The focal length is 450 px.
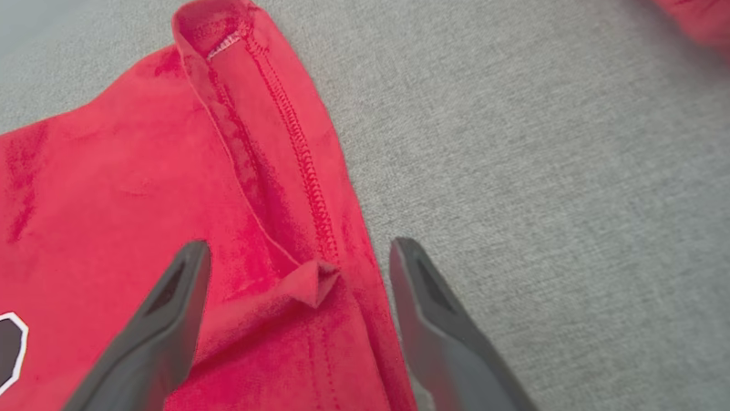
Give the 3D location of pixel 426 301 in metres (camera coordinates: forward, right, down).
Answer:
(0.090, 0.011, 0.019)

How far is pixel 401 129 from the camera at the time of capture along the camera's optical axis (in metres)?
0.157

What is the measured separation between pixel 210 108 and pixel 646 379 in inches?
6.18

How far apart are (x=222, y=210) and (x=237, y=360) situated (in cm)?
5.2

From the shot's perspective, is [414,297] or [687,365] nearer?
[414,297]

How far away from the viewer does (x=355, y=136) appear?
16.1 centimetres

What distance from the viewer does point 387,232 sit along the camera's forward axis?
0.143 m

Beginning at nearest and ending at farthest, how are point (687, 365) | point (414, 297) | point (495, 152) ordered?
point (414, 297)
point (687, 365)
point (495, 152)

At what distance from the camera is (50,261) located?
0.173m

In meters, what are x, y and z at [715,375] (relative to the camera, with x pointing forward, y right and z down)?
(0.112, 0.079, 0.039)

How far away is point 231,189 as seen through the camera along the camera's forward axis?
0.156 meters

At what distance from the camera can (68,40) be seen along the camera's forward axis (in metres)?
0.280

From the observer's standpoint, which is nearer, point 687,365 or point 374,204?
point 687,365

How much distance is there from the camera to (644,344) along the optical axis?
0.117 m

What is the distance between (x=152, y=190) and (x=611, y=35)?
163mm

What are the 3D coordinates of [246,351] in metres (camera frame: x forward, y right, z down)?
(0.133, -0.036, 0.045)

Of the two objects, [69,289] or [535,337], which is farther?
[69,289]

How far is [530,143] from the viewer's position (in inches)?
5.62

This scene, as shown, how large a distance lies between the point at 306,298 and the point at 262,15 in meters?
0.131

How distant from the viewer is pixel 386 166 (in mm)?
152

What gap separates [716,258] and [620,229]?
21mm

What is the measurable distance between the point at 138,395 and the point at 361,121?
118 millimetres

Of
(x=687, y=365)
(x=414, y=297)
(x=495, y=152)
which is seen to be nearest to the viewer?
(x=414, y=297)
